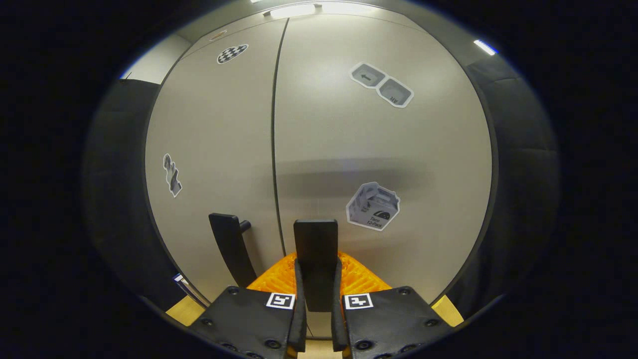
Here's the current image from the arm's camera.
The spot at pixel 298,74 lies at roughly 12.0 cm from the camera.
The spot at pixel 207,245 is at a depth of 14.9 cm.
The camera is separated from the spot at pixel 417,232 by 13.3 cm.
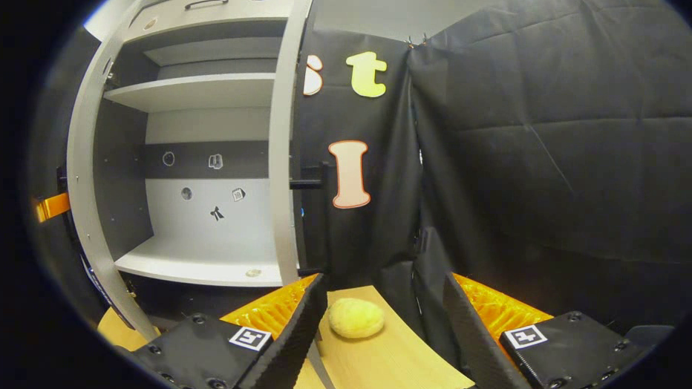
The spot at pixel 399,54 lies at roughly 103.0 cm from the camera.
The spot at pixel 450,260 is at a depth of 95.6 cm.
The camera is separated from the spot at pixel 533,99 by 46.1 cm.
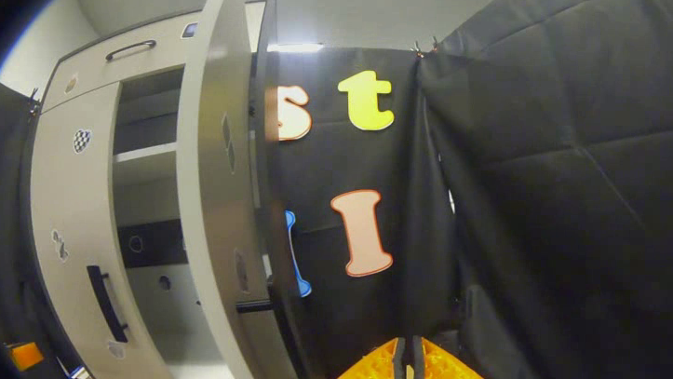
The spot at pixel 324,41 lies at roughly 111.9 cm from the camera.
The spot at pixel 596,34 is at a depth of 36.2 cm.
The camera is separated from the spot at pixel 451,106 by 92.7 cm.
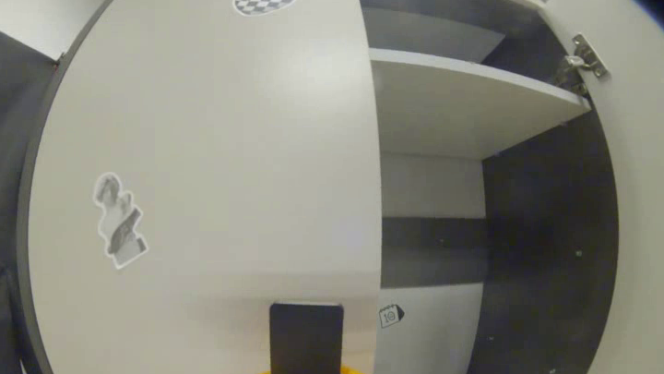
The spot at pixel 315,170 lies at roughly 16.0 cm from the camera.
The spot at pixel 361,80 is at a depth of 17.6 cm.
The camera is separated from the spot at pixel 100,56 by 17.6 cm.
